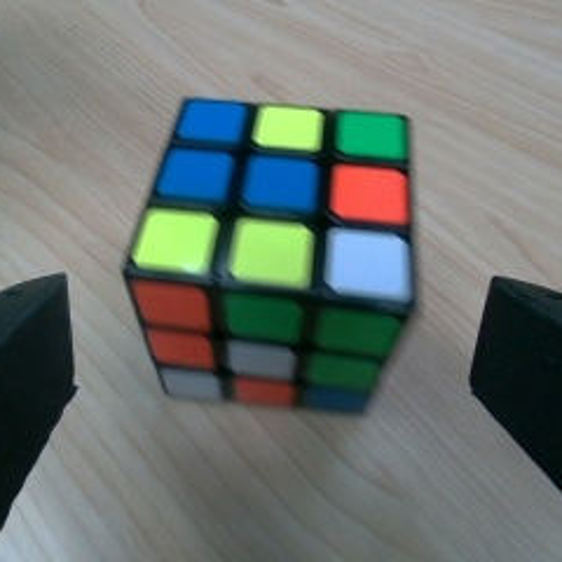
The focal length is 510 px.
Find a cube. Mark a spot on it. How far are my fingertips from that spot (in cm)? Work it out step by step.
Where the fingertips would meet: at (261, 310), depth ≈ 11.2 cm
Cube: at (268, 272), depth ≈ 9.4 cm
Ahead = object depth - fingertip depth = 9.4 - 11.2 = -1.8 cm
Right of the fingertips ≈ 0.0 cm
Down from the fingertips ≈ -0.8 cm
Distance = √(ahead² + right² + down²) = √((-1.8)² + 0.0² + (-0.8)²) = 2.0 cm
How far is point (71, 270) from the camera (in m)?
0.168
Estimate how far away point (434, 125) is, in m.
0.201
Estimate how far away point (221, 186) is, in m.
0.107
